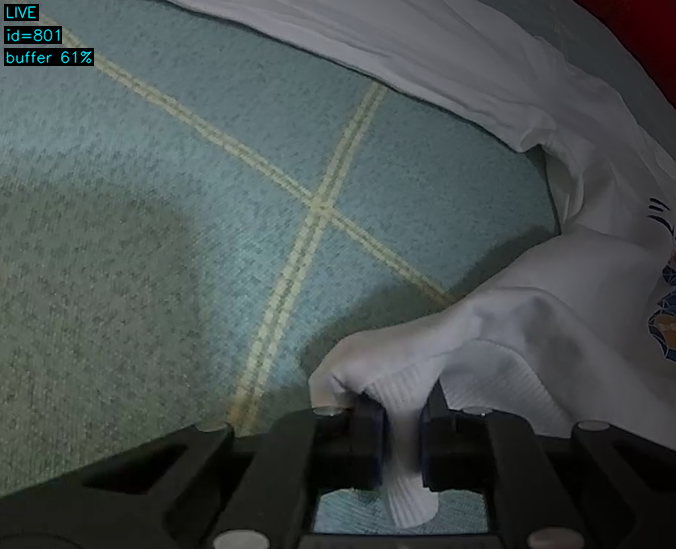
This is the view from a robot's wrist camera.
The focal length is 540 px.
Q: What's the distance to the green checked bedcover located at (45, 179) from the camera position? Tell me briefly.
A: Roughly 12.4 cm.
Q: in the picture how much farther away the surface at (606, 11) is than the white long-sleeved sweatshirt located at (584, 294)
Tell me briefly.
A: About 40.2 cm further away.
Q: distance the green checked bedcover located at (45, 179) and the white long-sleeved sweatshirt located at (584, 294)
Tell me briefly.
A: Approximately 19.7 cm.
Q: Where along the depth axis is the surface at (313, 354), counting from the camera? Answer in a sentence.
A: The depth is 14.7 cm.
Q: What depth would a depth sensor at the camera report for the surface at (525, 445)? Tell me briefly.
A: Looks like 8.5 cm.
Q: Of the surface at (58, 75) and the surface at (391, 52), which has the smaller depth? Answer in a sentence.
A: The surface at (58, 75) is nearer the lens.
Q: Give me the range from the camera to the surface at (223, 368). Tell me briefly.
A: Approximately 13.0 cm.
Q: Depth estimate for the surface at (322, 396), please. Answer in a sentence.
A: The surface at (322, 396) sits about 13.1 cm away.
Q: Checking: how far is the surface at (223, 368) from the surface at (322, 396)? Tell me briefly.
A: About 2.5 cm.
